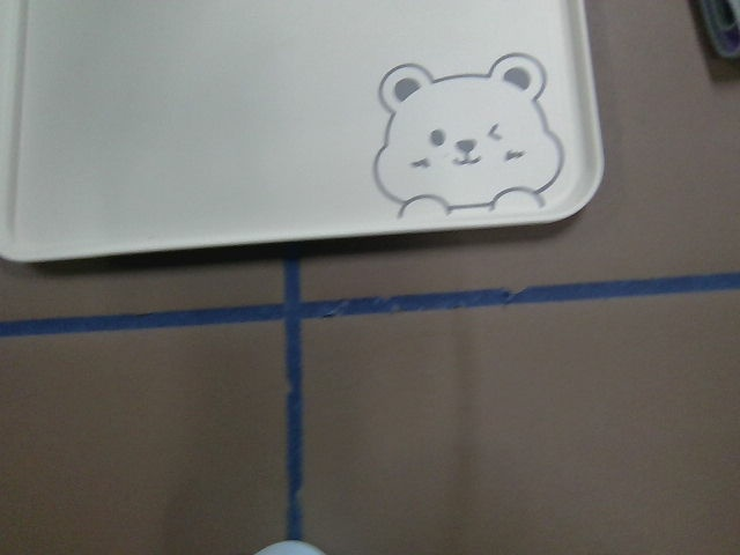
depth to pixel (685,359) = 30.0 centimeters
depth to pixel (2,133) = 34.9 centimeters
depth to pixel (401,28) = 34.2 centimeters
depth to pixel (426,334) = 31.2 centimeters
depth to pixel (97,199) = 33.9 centimeters
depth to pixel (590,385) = 30.1 centimeters
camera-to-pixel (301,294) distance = 32.1 centimeters
